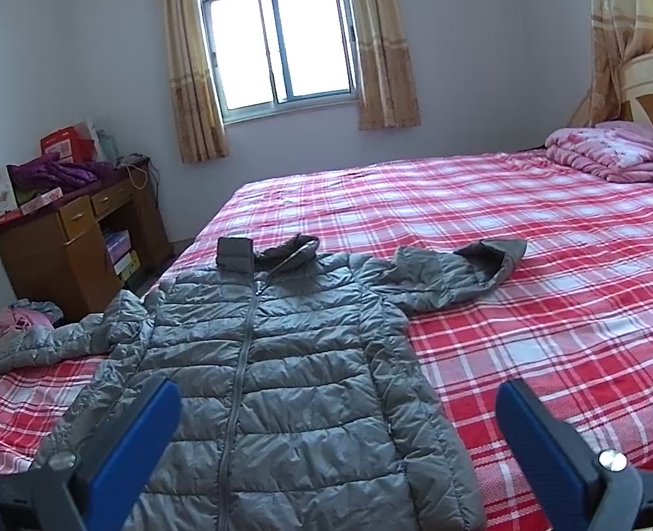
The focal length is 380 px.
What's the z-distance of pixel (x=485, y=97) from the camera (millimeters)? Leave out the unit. 2220
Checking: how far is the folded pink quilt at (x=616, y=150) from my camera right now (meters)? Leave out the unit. 1.016
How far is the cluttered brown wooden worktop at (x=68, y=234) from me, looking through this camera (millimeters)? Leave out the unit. 1506
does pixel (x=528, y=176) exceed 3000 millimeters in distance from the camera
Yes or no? No.
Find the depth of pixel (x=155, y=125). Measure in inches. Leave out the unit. 91.1
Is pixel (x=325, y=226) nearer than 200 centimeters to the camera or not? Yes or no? Yes.
